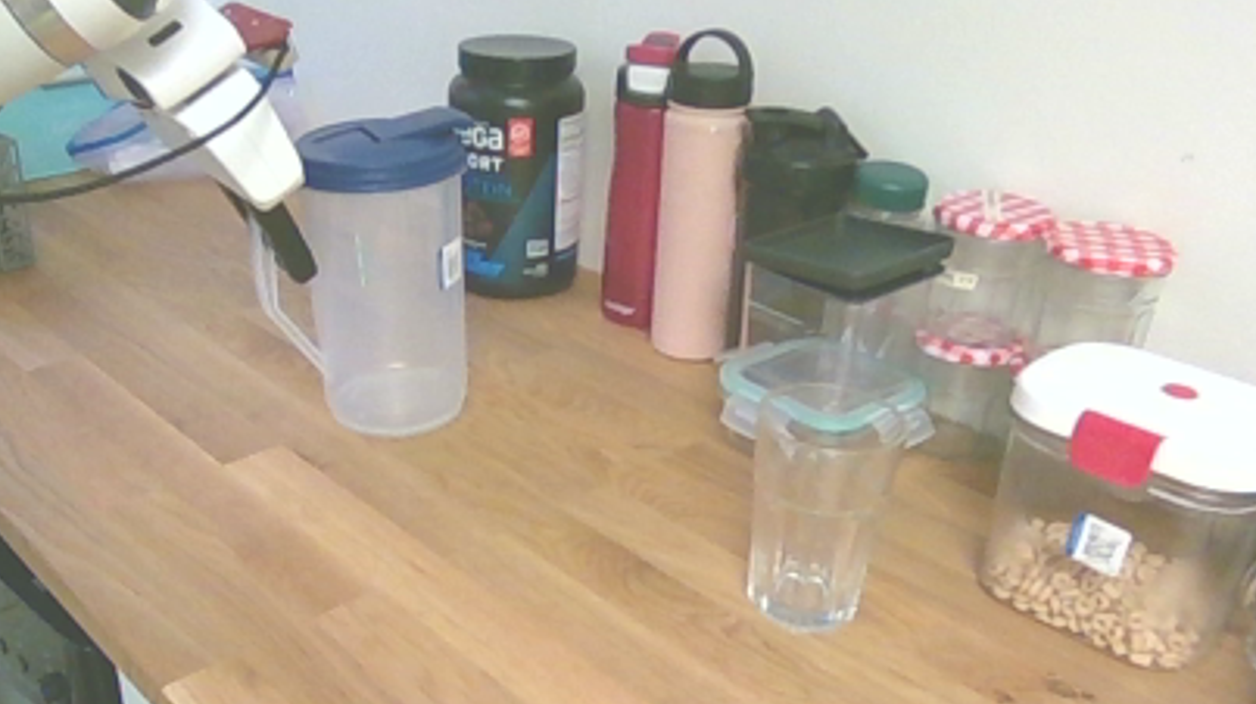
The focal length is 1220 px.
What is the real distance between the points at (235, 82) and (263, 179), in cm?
5.6
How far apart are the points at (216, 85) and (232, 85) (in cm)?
0.9
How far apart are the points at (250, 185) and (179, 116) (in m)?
0.055
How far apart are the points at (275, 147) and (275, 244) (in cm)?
12.3
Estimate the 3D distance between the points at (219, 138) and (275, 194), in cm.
4.7
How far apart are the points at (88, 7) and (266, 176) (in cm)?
14.6
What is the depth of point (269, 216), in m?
0.820
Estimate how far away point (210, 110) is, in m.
0.700
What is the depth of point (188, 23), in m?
0.704
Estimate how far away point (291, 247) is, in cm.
84.5
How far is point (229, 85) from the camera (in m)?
0.704
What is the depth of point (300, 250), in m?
0.851
